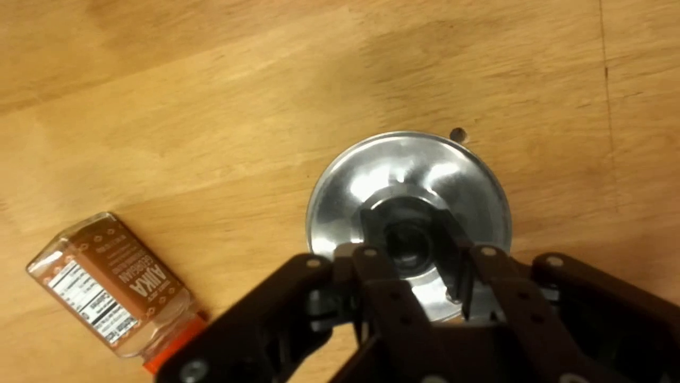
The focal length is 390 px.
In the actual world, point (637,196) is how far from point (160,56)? approximately 28.8 cm
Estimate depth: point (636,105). approximately 21.0 cm
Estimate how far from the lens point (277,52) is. approximately 22.1 cm
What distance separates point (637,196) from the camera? approximately 22.4 cm
